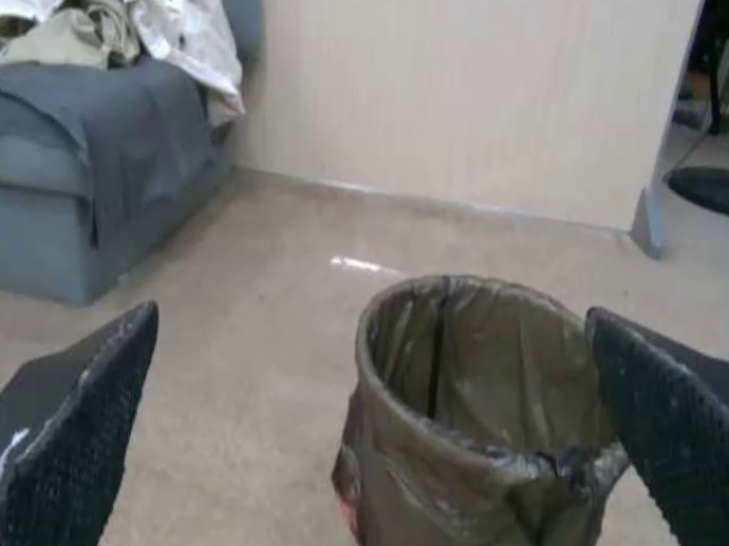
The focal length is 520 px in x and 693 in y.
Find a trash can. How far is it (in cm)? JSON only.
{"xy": [472, 466], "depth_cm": 35.5}
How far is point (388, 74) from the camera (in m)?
1.43
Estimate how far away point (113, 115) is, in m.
0.91
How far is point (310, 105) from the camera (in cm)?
148.7
